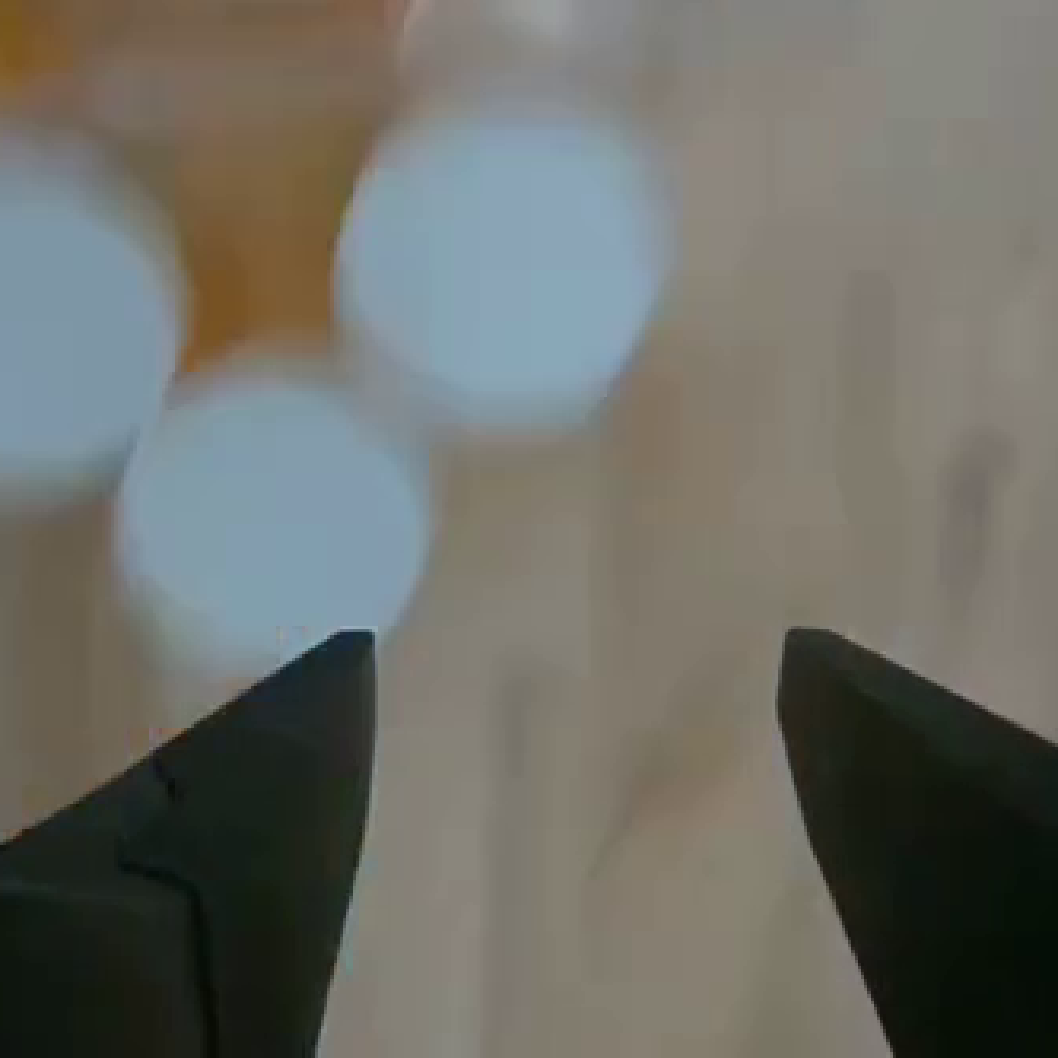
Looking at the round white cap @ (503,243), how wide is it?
about 4.6 centimeters
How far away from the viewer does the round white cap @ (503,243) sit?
about 14.3 centimeters
